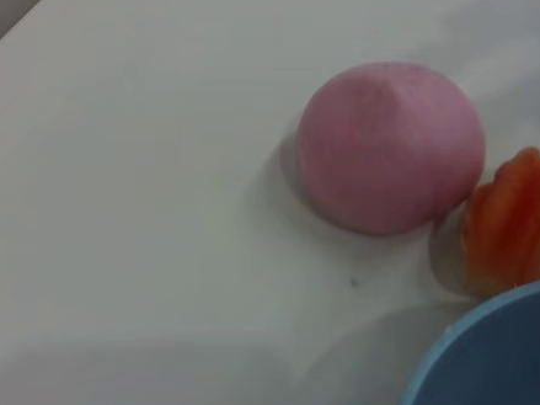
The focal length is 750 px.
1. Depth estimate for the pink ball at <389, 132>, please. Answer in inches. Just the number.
9.9
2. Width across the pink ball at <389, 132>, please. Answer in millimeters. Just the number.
64
